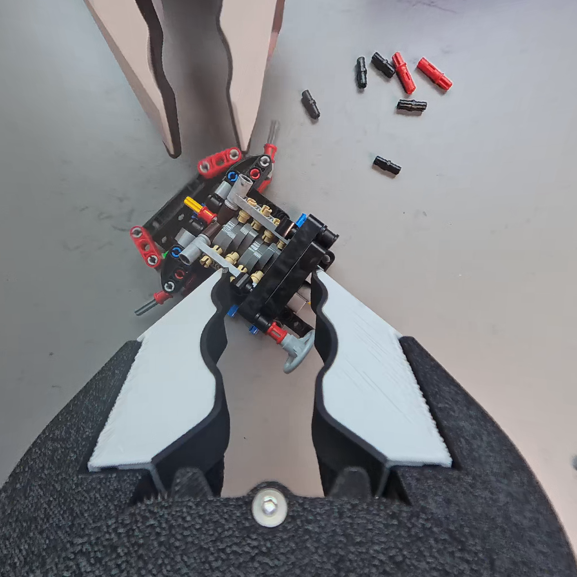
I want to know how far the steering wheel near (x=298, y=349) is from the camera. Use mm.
134 millimeters.

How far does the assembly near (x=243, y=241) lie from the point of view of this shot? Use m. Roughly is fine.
0.16 meters.

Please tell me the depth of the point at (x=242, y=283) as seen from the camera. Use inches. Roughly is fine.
6 inches.

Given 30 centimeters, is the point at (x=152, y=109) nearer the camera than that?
Yes.

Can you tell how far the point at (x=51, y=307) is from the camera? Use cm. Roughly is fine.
18 centimeters.

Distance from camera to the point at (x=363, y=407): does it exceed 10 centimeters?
No.

